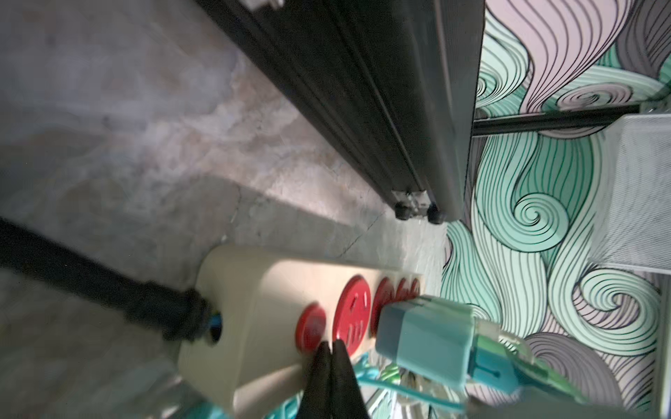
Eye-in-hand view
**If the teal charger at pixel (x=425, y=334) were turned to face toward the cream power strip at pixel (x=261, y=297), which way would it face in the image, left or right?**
left

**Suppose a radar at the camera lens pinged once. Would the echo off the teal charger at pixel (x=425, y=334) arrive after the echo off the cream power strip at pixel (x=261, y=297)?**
yes

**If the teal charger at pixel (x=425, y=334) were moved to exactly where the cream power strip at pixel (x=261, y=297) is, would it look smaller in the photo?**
no

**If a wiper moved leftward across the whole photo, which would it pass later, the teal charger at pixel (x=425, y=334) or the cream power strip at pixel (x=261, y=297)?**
the cream power strip

